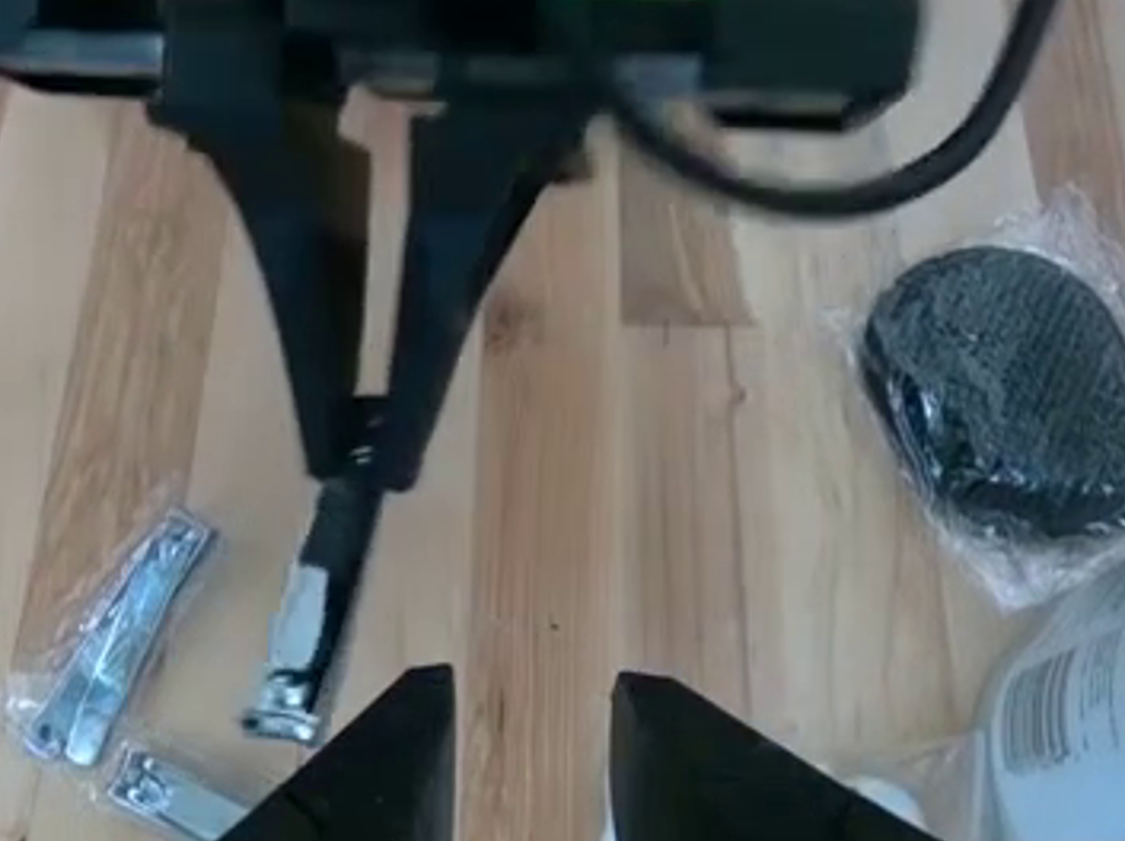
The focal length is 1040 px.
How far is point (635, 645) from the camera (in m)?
0.288
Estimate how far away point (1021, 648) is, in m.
0.266
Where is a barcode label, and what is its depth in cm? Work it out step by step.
Pixel: (1030, 702)
Opposite edges: (1033, 767), (1043, 663)
Apparent span = sqrt((1043 - 1033)^2 + (767 - 663)^2) = 104 px
Actual span: about 2.4 cm
Depth = focal length * actual span / apparent span = 1040 * 2.4 / 104 = 24.0 cm
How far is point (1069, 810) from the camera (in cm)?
22.1
